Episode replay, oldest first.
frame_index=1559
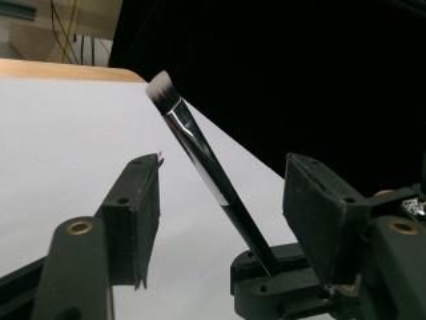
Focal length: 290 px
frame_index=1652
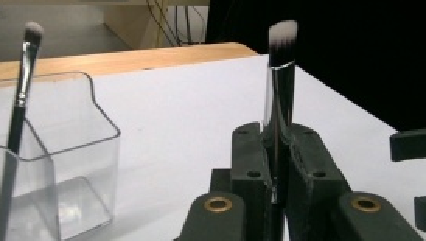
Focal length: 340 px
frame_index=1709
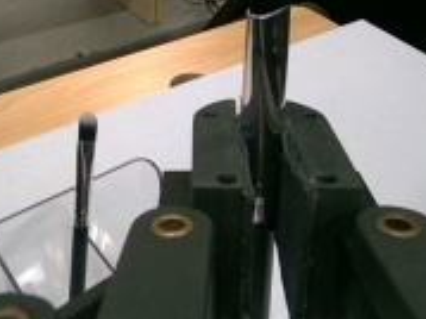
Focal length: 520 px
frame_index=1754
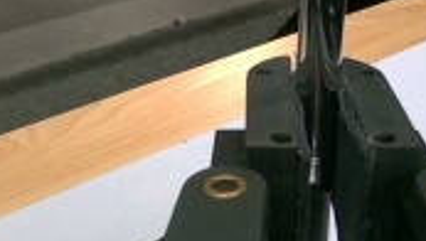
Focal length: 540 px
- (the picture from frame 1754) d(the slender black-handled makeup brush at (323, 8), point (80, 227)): 30 cm
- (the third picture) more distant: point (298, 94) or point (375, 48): Point (375, 48)
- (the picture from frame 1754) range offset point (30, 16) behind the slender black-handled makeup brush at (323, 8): 155 cm
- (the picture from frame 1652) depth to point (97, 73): 48 cm
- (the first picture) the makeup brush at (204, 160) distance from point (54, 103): 33 cm
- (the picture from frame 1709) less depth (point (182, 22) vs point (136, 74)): Point (136, 74)
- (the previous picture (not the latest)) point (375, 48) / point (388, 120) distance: 13 cm
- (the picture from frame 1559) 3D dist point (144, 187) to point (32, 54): 195 cm
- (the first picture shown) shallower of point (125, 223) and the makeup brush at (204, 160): Point (125, 223)
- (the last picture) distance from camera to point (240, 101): 47 cm
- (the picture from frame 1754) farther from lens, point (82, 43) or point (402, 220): Point (82, 43)
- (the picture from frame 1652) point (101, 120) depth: 24 cm
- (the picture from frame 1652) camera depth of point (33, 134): 21 cm
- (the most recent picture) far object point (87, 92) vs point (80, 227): Point (87, 92)
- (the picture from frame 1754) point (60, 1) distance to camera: 170 cm
